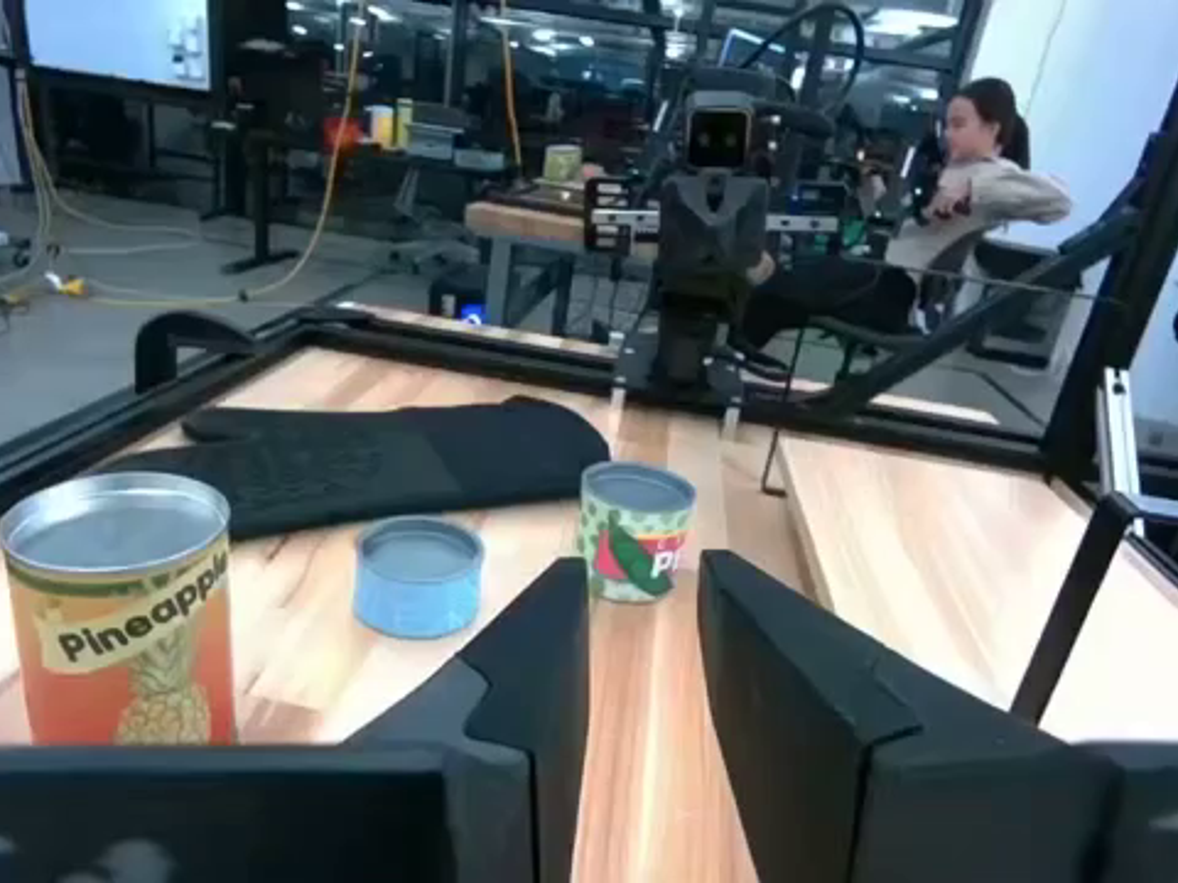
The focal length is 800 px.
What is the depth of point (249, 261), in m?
4.013
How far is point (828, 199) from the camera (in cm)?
56.8
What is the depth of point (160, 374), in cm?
68.1
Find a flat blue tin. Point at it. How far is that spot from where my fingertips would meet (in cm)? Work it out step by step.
Where the fingertips would meet: pixel (641, 588), depth ≈ 11.0 cm
Flat blue tin: pixel (418, 582), depth ≈ 37.4 cm
Ahead = object depth - fingertip depth = 37.4 - 11.0 = 26.4 cm
Right of the fingertips ≈ -8.0 cm
Down from the fingertips ≈ 4.3 cm
Total distance = √(ahead² + right² + down²) = √(26.4² + (-8.0)² + 4.3²) = 27.9 cm
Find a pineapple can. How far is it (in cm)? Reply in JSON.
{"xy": [119, 611], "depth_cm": 23.9}
